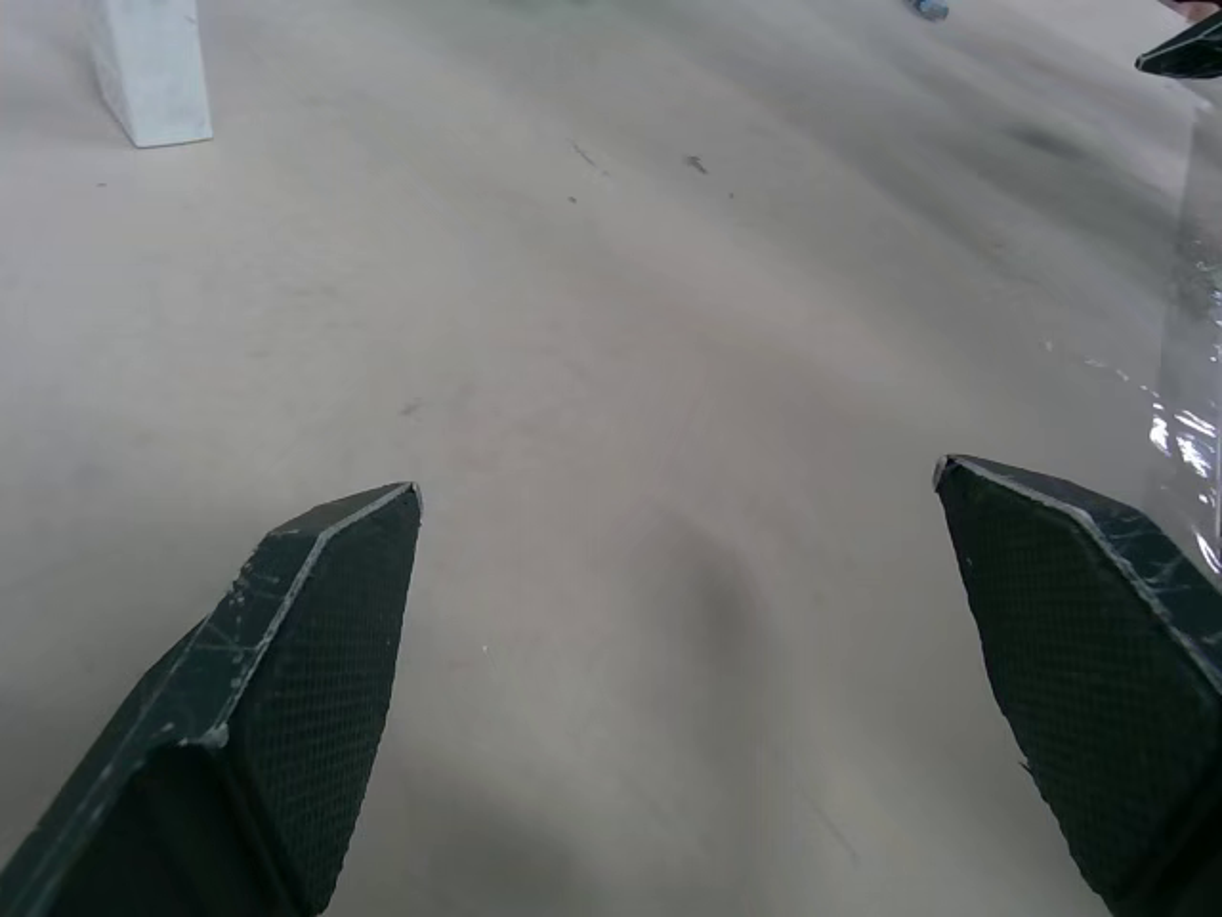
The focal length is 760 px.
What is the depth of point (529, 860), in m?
0.10
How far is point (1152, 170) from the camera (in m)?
0.34
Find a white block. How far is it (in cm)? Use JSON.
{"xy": [155, 67], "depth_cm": 15.3}
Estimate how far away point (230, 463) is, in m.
0.12
